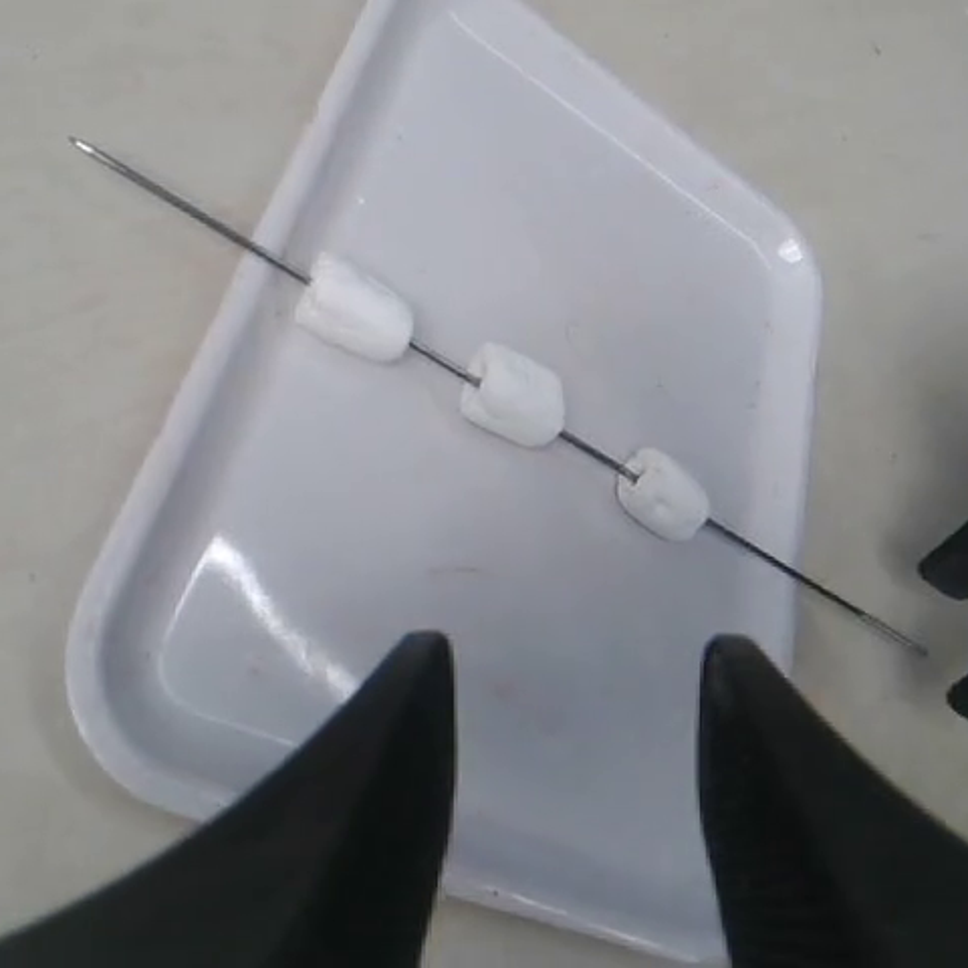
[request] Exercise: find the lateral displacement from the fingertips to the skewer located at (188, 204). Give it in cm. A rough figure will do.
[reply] That's 9 cm left.
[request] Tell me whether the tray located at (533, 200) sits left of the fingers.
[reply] Yes
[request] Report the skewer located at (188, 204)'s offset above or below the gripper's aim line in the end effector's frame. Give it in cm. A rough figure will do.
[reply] You'd move 4 cm up.
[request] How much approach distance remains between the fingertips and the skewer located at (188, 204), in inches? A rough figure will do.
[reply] 6 in.
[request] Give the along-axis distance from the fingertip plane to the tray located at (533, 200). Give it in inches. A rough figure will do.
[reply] 9 in more.
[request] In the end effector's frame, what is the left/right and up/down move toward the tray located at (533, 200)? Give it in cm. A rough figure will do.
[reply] You'd move 1 cm left and 3 cm up.
